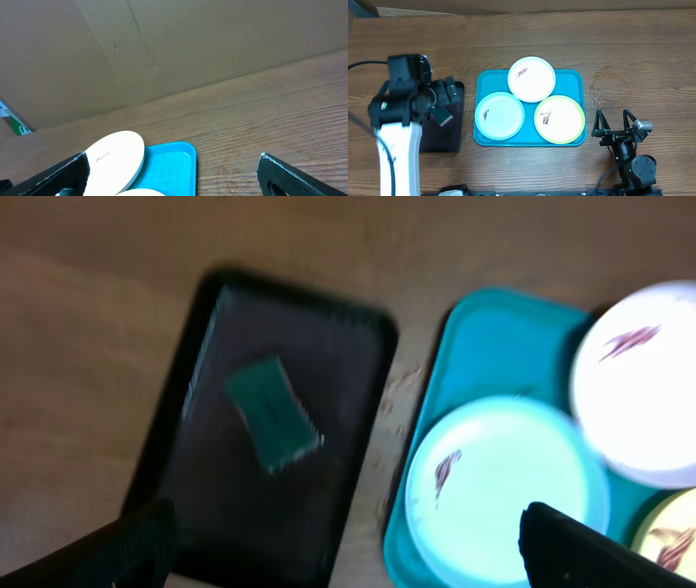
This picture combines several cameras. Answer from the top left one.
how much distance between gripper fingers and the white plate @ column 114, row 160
35.3 centimeters
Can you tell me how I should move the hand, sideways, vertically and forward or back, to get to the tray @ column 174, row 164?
0.2 centimeters to the right, then 19.2 centimeters down, then 18.9 centimeters forward
